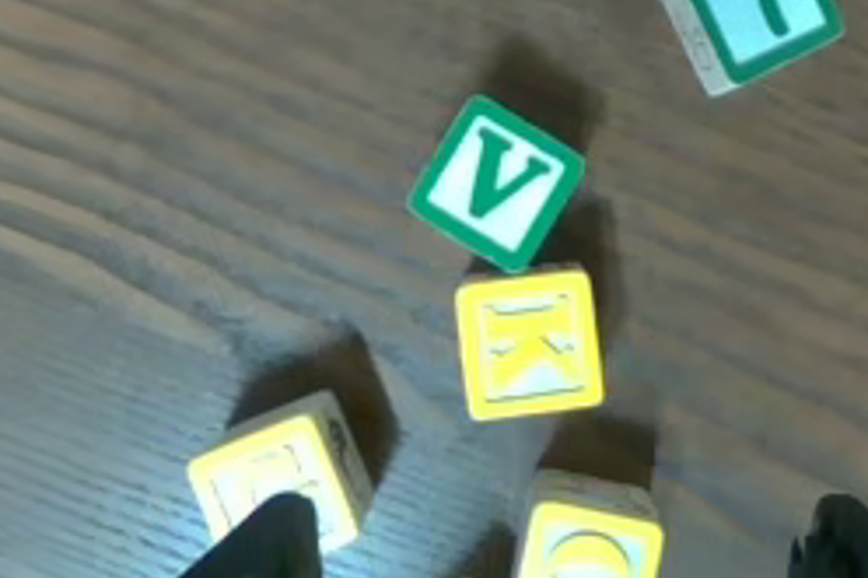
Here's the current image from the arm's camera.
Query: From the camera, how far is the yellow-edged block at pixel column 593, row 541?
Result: ~9.9 in
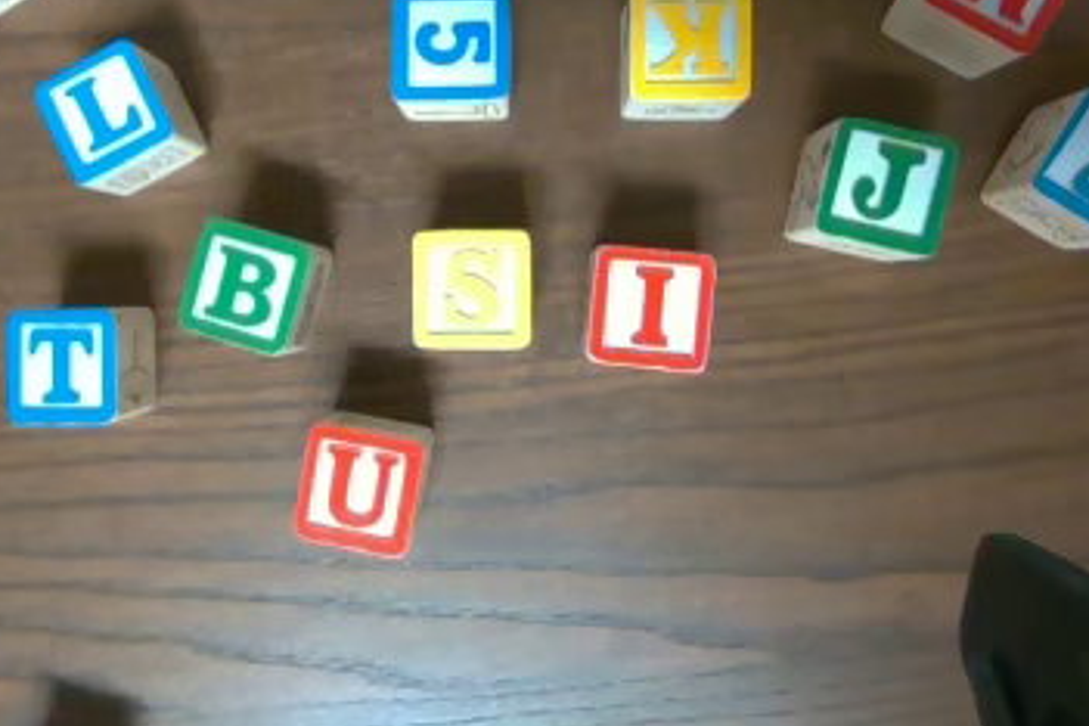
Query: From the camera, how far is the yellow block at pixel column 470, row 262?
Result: ~10.1 in
